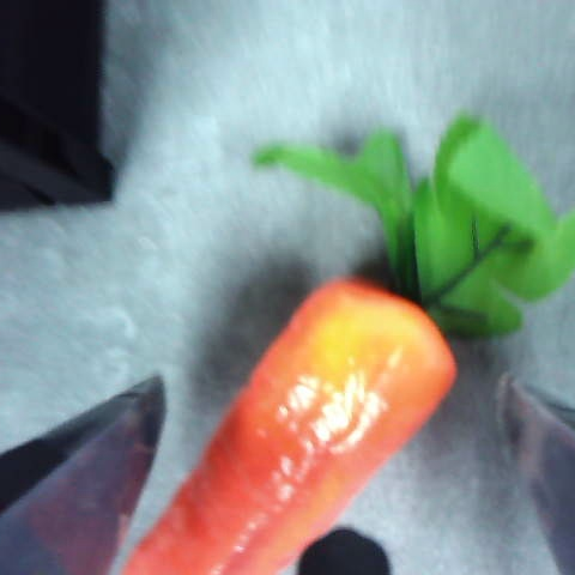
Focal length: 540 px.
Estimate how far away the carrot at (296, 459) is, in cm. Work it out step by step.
True size ≈ 3.4 cm
Edge pixels: (230, 410), (351, 500)
Size in the image = √((351 − 230)² + (500 − 410)²) = 151 px
Depth = focal length × true size ÷ size in the image = 540 × 3.4 ÷ 151 = 12.2 cm
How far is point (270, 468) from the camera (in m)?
0.117
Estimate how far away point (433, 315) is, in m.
0.131
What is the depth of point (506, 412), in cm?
14.2
